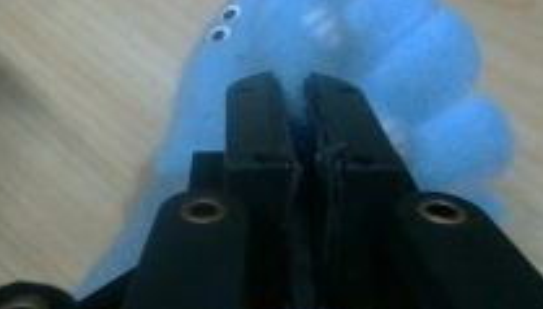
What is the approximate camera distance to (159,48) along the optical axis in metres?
0.225

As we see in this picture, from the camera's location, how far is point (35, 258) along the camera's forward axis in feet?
0.611

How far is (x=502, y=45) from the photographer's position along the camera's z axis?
0.750 ft

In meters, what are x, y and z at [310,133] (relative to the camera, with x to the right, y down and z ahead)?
(0.007, -0.004, 0.100)

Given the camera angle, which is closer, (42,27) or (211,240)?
(211,240)

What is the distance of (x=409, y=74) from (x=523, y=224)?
9.7 centimetres

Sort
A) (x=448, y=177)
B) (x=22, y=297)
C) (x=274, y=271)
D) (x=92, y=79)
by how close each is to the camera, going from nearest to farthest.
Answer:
(x=22, y=297) < (x=274, y=271) < (x=448, y=177) < (x=92, y=79)

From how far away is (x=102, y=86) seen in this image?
216 millimetres

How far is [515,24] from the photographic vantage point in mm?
234

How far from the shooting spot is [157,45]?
0.225m

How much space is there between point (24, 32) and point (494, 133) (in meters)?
0.190

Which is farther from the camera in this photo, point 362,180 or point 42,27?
point 42,27

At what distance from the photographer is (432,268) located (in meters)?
0.064

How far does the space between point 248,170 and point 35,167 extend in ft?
0.485

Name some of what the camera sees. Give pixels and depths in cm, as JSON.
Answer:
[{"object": "fuzzy blue glove", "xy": [385, 35], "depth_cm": 13.4}]

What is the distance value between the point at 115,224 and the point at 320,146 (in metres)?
0.123

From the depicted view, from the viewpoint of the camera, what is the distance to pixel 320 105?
9.6 centimetres

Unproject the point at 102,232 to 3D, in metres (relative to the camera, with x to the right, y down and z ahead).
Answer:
(-0.057, 0.026, 0.191)
